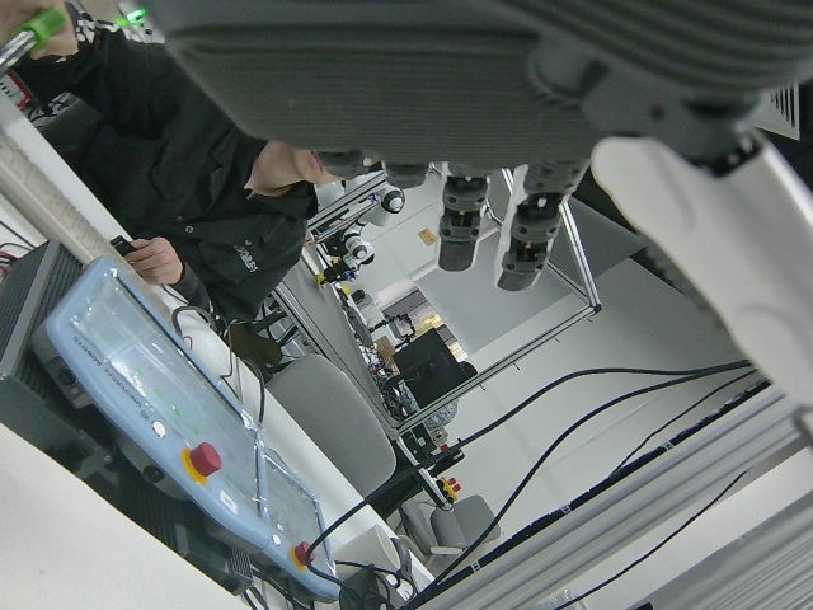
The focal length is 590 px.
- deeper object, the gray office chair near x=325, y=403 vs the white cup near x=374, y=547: The gray office chair.
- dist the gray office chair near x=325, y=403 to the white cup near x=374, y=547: 43.9 cm.
